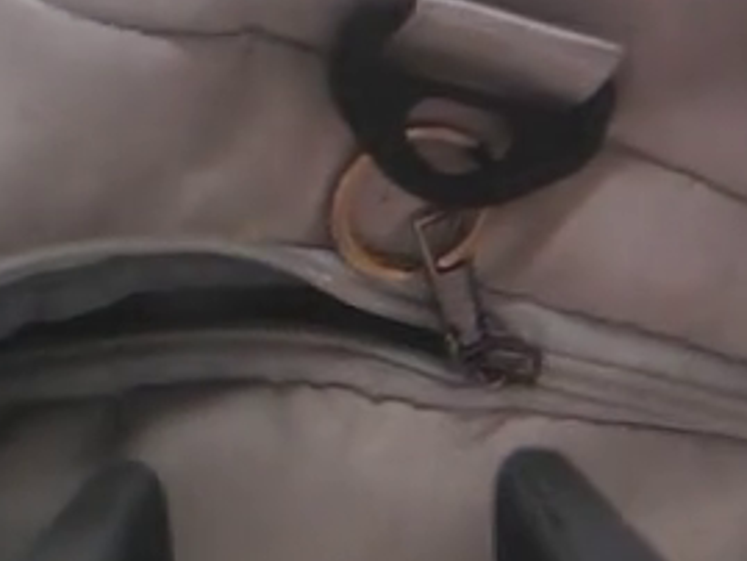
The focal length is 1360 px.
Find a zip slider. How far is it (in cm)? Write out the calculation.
Location: (492, 356)
Opposite edges: (415, 233), (515, 384)
Apparent size = sqrt((515 - 415)**2 + (384 - 233)**2) = 181 px
True size ~ 3.2 cm
Depth = focal length * true size / apparent size = 1360 * 3.2 / 181 = 24.0 cm
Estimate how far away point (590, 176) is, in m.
0.225
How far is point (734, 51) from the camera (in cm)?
21.3
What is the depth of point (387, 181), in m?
0.225
